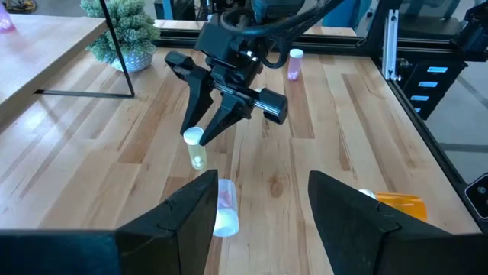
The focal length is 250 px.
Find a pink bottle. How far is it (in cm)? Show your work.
Position in the image: (295, 53)
Edge pixels: (293, 80), (297, 48)
Span in pixels = √((297 - 293)² + (80 - 48)²) = 32 px
Physical span ≈ 6.6 cm
Depth = focal length × physical span / span in pixels = 250 × 6.6 / 32 = 51.6 cm
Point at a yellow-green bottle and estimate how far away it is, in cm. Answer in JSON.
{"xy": [192, 134], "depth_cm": 31.8}
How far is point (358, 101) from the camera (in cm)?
48.5
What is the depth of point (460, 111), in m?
1.87
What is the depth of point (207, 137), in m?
0.32
